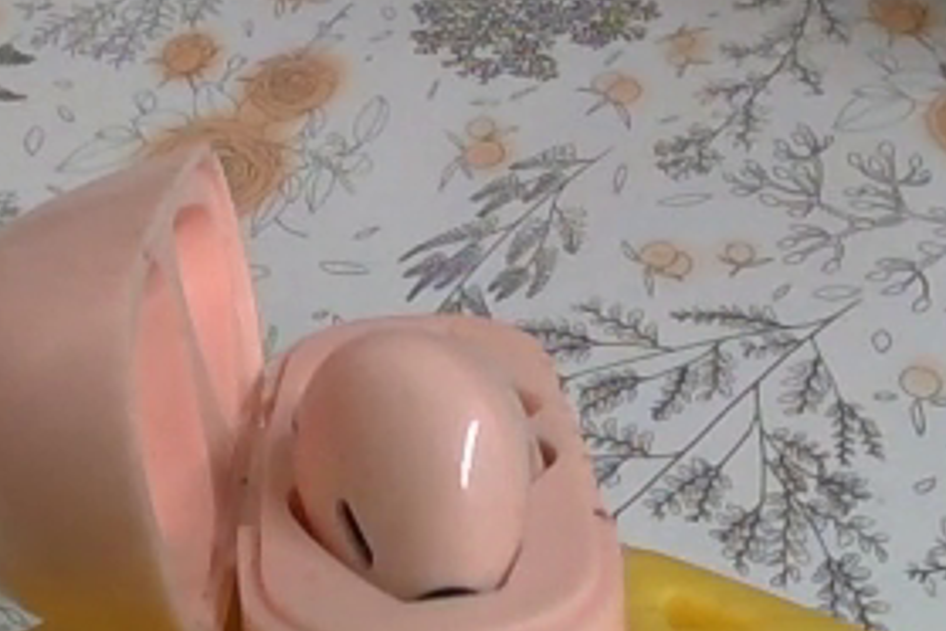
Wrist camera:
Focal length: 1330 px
(1) Across the image, toward the lid, which way does the earbud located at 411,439 need to go? Left or right?
Solution: left
(2) Seen in the photo, is the pink charging case located at 110,439 positioned left or right of the earbud?
Solution: left
(3) With an aperture of 1 in, is the gripper too narrow for the earbud? (Y/N)
Solution: N
